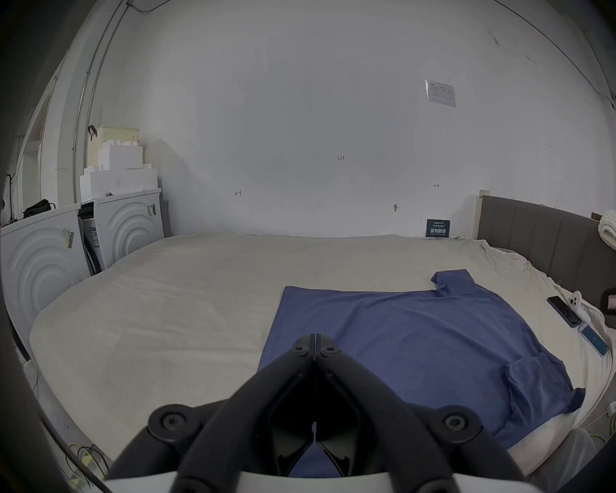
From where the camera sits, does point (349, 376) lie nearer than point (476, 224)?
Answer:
yes
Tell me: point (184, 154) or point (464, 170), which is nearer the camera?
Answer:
point (464, 170)
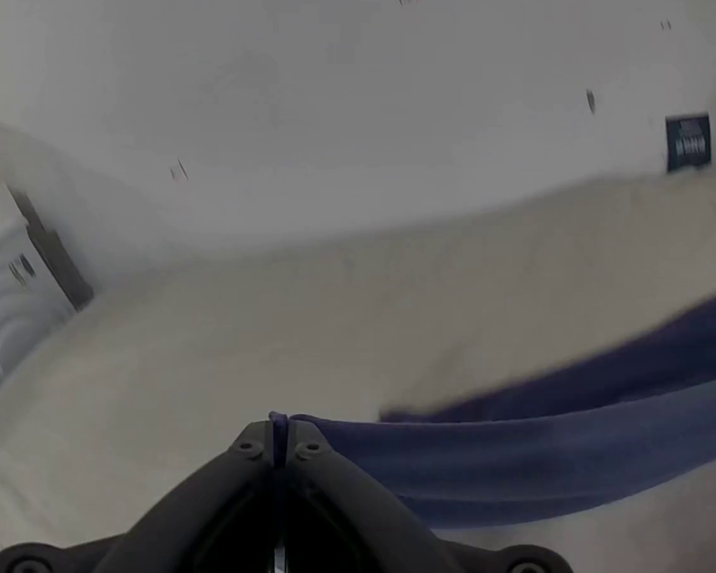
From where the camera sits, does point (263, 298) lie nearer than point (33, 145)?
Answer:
yes
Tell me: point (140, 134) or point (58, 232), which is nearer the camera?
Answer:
point (140, 134)
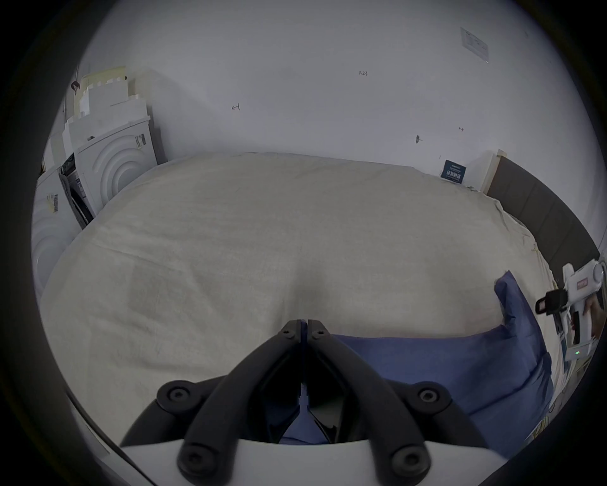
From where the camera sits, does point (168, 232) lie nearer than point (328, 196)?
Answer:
yes
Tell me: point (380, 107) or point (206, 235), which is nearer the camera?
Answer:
point (206, 235)
